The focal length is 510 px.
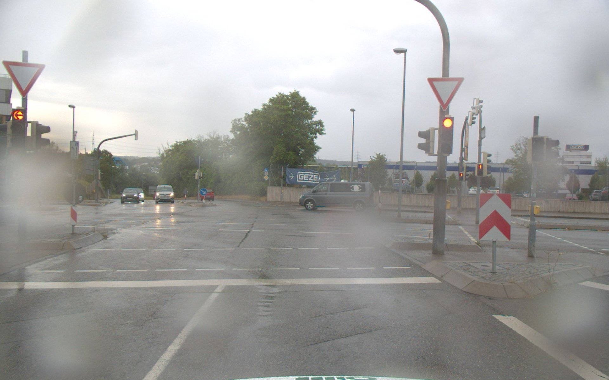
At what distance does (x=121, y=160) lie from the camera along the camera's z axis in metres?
14.8

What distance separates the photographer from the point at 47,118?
11.3 metres

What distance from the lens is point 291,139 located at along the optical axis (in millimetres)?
55176

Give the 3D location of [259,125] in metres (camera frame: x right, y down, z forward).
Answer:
(-5.82, -6.73, 59.32)

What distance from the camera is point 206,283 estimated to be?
7961 millimetres

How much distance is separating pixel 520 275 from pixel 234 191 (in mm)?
68290

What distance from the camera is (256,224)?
21.2m

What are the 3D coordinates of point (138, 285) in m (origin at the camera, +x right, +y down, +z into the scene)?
(-2.60, 1.43, 7.80)

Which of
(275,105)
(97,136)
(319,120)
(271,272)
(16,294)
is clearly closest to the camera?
(16,294)

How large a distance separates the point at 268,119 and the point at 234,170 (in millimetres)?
22851

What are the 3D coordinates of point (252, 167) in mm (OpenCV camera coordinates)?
(-7027, -2246, 63258)

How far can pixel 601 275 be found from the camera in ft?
31.5

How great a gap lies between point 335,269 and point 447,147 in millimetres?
2860

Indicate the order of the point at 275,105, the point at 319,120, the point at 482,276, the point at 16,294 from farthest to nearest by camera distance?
the point at 319,120
the point at 275,105
the point at 482,276
the point at 16,294

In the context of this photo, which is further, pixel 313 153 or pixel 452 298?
pixel 313 153

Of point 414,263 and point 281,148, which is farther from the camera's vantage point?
point 281,148

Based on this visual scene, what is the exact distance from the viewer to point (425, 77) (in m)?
12.0

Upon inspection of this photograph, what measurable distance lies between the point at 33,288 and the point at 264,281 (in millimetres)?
3445

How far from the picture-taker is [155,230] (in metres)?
18.1

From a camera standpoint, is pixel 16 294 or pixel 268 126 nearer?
pixel 16 294

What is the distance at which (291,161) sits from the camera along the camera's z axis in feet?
176

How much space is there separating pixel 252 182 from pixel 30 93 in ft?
178

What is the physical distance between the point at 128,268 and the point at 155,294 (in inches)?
108
